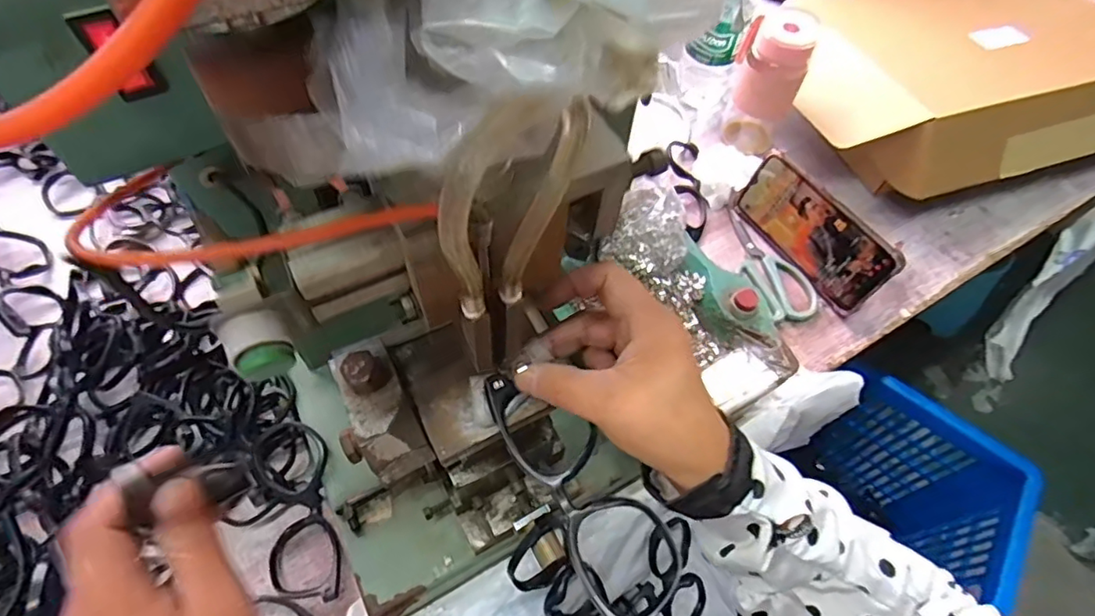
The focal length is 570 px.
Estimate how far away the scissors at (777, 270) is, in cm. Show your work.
Edges: (728, 209), (807, 320)
Real size across the line of sight ≈ 13.9 cm
Apparent size = sqrt((807 - 728)^2 + (320 - 209)^2) = 136 px
Distance = focal length * real size / apparent size = 570 * 13.9 / 136 = 58.3 cm
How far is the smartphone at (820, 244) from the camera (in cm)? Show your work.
Edges: (753, 173), (876, 291)
Real size across the line of sight ≈ 16.8 cm
Apparent size = sqrt((876 - 753)^2 + (291 - 173)^2) = 170 px
Distance = focal length * real size / apparent size = 570 * 16.8 / 170 = 56.3 cm
